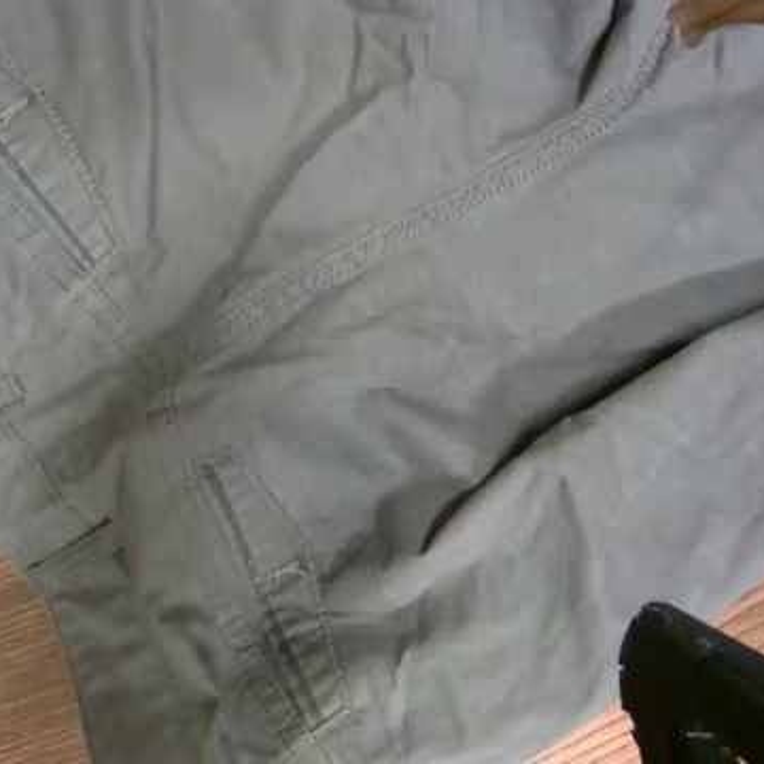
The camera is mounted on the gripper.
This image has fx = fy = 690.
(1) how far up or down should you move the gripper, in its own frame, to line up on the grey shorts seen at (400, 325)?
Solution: It's 3.9 centimetres down.
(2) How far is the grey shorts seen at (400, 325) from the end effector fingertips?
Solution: Distance is 22.1 centimetres.
